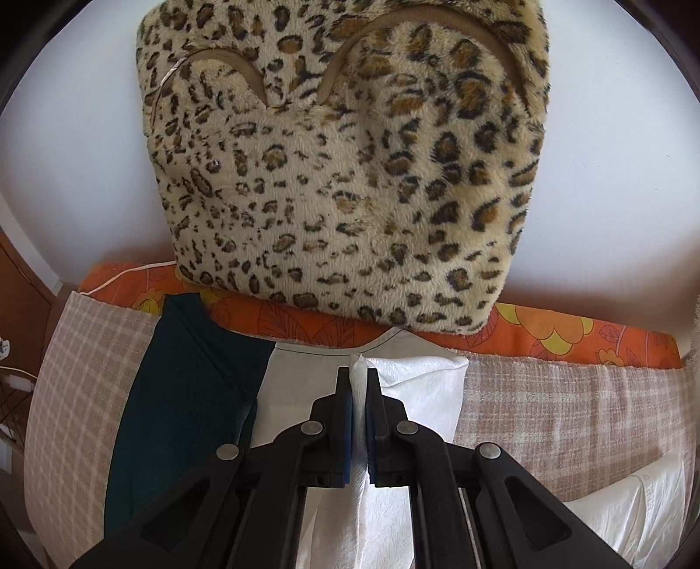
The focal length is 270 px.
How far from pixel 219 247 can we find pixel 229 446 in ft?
0.74

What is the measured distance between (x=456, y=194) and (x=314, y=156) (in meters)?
0.10

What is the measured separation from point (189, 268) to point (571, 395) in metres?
0.43

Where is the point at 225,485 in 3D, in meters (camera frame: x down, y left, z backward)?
(0.047, 0.033, -0.053)

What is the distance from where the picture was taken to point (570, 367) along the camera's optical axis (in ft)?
0.68

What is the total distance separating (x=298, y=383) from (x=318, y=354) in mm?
32

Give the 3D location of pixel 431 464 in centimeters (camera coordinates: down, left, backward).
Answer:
(4.3, -2.1, -6.1)

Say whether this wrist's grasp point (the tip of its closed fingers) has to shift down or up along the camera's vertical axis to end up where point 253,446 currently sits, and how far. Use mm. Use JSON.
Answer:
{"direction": "down", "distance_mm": 80}

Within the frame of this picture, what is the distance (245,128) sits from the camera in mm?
170

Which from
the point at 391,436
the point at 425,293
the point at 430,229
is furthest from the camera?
the point at 425,293

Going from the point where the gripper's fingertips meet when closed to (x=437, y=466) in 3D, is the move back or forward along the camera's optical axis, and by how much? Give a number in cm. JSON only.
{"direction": "back", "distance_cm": 7.0}

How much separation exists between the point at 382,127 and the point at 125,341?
36.0 centimetres

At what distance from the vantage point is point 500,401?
198 millimetres

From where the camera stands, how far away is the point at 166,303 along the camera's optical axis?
25.8 cm

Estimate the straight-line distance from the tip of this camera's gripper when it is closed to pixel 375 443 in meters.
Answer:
0.06

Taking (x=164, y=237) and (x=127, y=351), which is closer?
(x=127, y=351)

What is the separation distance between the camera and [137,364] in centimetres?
23.1

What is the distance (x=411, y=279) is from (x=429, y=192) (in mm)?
71

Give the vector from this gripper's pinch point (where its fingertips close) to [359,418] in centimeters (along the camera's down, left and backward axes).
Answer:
(0.5, -0.1, 3.6)

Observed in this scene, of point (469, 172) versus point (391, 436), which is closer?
point (391, 436)

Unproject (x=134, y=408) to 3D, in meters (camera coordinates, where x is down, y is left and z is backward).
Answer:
(0.108, 0.227, -0.196)

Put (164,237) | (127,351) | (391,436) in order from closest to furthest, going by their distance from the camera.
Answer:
(391,436) < (127,351) < (164,237)

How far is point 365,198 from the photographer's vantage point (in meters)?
0.19

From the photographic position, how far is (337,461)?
69mm

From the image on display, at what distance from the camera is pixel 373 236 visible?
20.7 cm

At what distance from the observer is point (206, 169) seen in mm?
194

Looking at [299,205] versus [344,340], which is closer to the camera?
[299,205]
